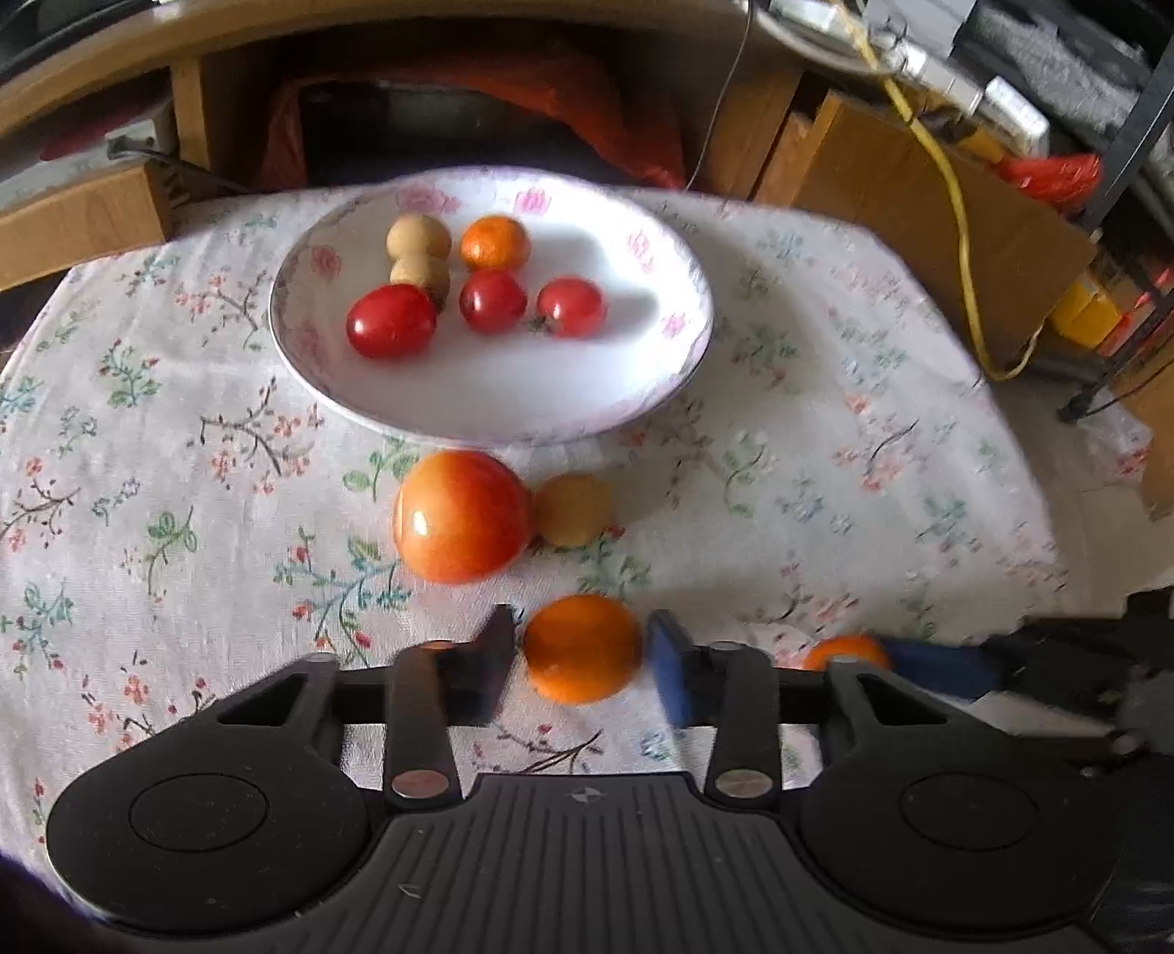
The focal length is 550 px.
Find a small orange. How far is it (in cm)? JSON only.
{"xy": [582, 648], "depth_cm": 14.5}
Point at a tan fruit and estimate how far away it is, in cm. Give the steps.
Position in the image: (571, 508)
Opposite edges: (568, 473), (577, 547)
Apparent size = √((577 − 568)² + (547 − 473)²) = 75 px
Real size ≈ 2.5 cm
Depth = focal length × real size ÷ apparent size = 550 × 2.5 ÷ 75 = 18.3 cm
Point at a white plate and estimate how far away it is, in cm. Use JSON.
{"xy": [661, 368], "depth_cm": 21.1}
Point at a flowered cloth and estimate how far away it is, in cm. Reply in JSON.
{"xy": [808, 456], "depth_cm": 22.9}
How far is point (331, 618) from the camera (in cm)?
16.0
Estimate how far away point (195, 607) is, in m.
0.15
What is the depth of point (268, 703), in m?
0.08
